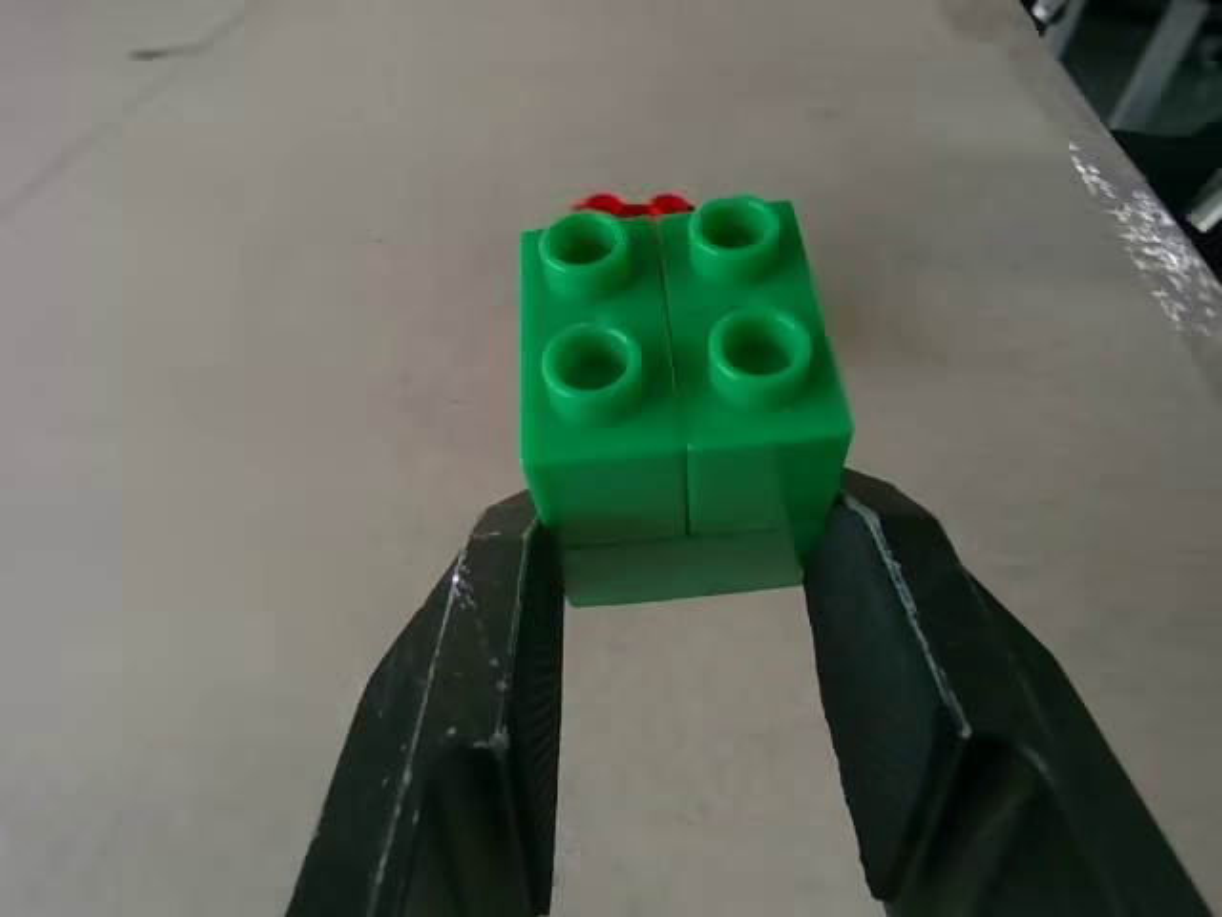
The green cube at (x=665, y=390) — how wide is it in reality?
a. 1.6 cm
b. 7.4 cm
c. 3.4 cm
c

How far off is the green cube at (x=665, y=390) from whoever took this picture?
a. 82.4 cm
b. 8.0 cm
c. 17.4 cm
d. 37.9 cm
b

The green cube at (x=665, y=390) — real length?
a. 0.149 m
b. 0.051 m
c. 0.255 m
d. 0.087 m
b

